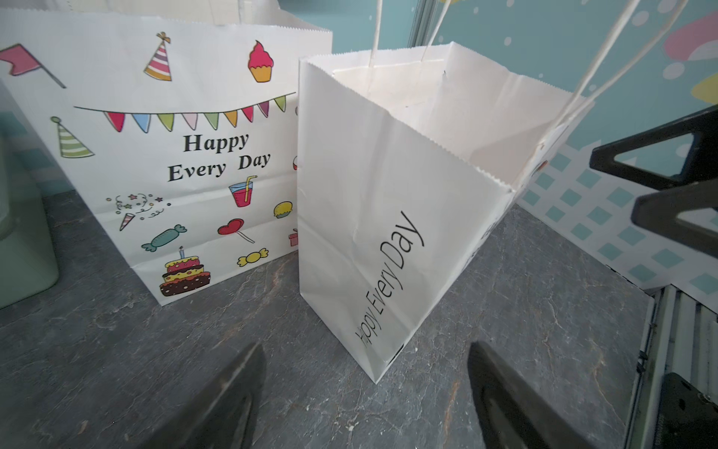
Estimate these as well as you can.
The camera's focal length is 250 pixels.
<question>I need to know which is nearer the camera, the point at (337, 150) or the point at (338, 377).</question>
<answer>point at (337, 150)</answer>
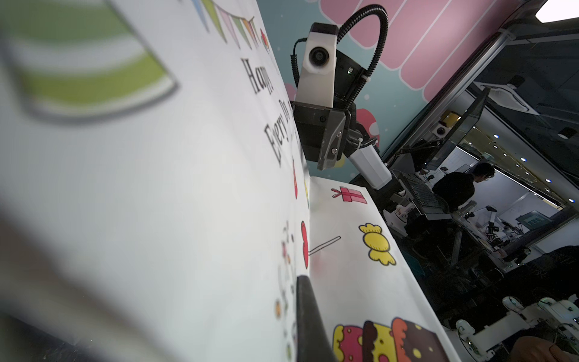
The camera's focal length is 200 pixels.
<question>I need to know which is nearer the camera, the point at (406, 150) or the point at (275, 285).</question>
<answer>point at (275, 285)</answer>
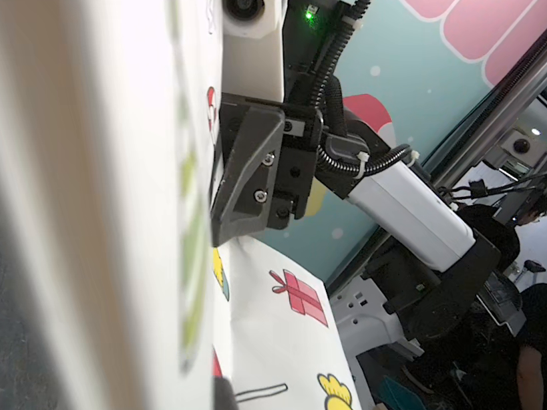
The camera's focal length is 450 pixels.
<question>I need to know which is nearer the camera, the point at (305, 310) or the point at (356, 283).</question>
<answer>point at (305, 310)</answer>
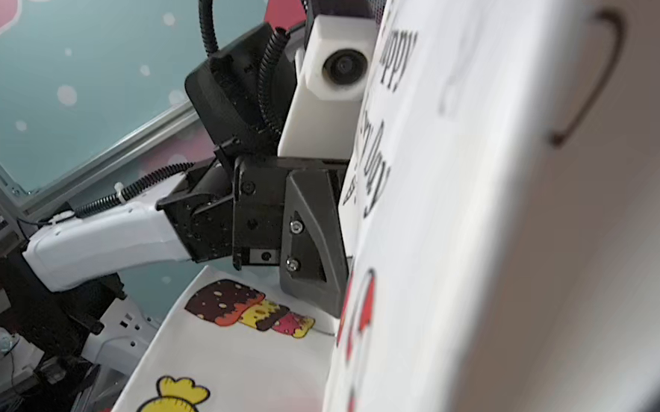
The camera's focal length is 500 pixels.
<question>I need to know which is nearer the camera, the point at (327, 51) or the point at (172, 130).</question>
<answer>point at (327, 51)</answer>
